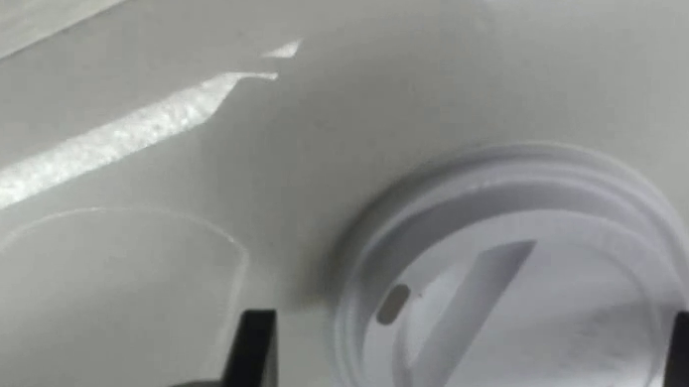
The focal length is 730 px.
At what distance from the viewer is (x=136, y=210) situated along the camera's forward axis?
0.17 m

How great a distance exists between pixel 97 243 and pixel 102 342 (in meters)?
0.03

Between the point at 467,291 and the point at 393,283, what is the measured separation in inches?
0.79

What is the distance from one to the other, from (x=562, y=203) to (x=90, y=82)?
4.13 inches

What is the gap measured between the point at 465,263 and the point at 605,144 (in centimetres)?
4.1

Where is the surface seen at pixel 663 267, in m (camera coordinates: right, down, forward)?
(0.071, 0.017, 0.162)

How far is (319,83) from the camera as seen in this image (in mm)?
161

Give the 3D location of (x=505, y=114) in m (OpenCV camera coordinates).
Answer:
(0.035, -0.017, 0.163)

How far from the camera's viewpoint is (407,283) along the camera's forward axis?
0.16 metres

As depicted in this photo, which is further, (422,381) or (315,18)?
(422,381)

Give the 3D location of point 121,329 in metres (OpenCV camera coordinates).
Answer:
(-0.057, 0.035, 0.183)

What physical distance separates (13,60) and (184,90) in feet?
0.12

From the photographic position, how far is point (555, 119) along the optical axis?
164 millimetres

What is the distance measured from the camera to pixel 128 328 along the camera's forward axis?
7.20 inches

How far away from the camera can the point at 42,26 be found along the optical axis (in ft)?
0.51

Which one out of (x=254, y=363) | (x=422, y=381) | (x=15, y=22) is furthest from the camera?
(x=422, y=381)

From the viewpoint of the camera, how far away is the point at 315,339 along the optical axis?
0.604 feet

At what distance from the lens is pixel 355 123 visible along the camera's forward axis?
164 mm

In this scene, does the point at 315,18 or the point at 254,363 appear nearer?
the point at 254,363

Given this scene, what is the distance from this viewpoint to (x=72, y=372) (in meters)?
0.19

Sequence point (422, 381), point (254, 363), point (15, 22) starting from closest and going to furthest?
point (254, 363)
point (15, 22)
point (422, 381)

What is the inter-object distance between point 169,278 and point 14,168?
0.142 ft
